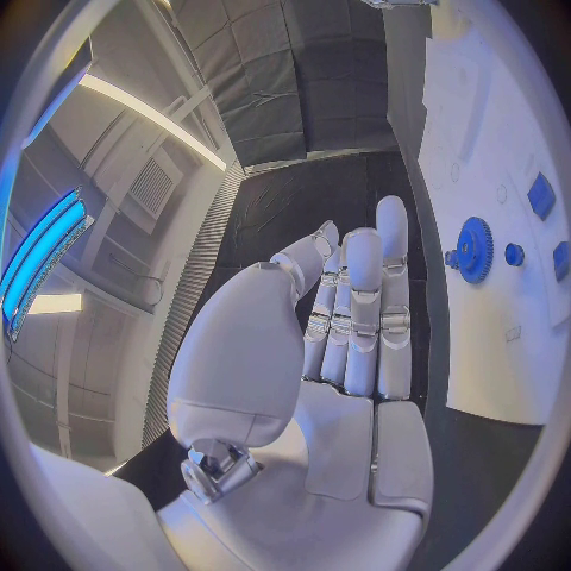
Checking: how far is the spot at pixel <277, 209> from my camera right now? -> 107.2 cm
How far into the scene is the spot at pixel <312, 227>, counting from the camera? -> 90.2 cm
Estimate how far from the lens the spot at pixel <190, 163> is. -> 190.7 cm
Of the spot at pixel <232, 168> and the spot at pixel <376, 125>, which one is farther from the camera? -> the spot at pixel <232, 168>
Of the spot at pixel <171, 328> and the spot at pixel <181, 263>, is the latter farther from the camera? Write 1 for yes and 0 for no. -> 1
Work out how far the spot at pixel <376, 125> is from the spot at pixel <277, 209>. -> 87.0 cm
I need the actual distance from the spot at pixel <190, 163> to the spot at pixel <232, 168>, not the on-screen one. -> 91.4 cm
